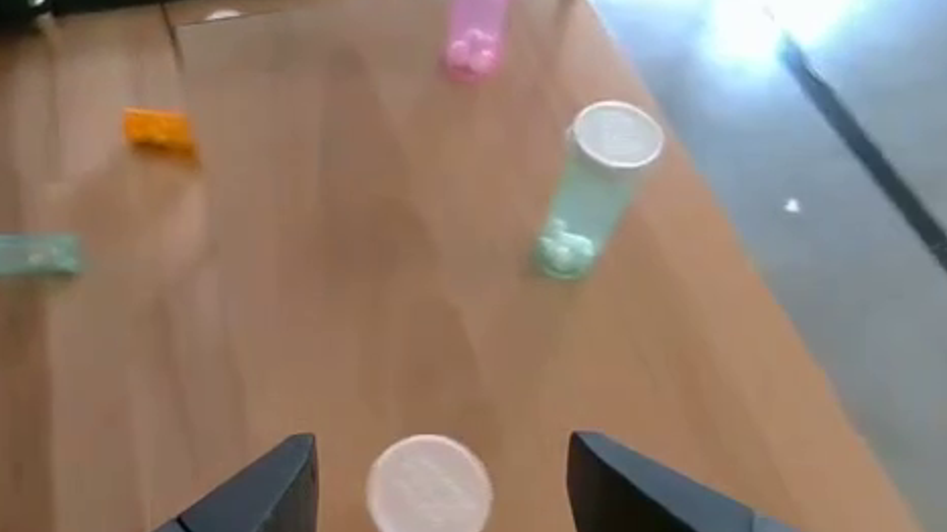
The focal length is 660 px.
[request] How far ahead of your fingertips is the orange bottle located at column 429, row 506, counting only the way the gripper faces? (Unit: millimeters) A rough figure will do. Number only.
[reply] 25
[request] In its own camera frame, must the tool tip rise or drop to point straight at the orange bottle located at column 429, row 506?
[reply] down
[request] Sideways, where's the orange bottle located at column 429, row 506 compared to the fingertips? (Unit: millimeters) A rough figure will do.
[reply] 2 left
